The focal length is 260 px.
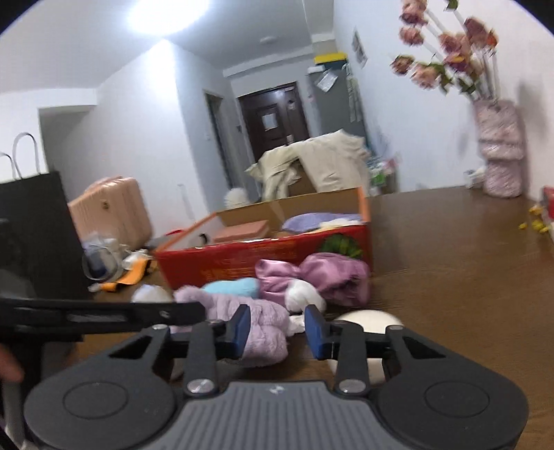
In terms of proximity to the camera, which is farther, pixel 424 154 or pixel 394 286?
pixel 424 154

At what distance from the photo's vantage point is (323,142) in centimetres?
112.4

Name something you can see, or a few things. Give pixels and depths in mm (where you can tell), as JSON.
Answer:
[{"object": "cream coat", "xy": [312, 163], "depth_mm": 1151}, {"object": "brown wooden tabletop", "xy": [450, 249], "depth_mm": 314}, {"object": "peach suitcase", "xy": [111, 211], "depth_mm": 622}, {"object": "black paper shopping bag", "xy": [31, 228]}]

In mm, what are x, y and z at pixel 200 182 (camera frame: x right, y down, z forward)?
(-911, -788, 2846)

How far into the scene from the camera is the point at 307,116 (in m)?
4.213

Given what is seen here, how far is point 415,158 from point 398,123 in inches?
13.36

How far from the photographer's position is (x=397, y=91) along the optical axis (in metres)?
1.263

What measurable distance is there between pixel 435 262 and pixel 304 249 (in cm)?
17.8

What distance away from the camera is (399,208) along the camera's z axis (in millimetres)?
528

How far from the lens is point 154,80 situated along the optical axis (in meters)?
2.342

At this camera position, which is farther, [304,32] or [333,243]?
[304,32]

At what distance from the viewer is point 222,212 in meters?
0.582

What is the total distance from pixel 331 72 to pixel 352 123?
691mm

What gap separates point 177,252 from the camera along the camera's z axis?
0.373m

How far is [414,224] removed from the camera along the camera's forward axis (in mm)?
425

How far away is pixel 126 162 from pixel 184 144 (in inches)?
36.42

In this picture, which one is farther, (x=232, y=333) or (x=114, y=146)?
(x=114, y=146)

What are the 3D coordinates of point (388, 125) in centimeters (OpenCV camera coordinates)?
(85.8, -97.7, 171.9)
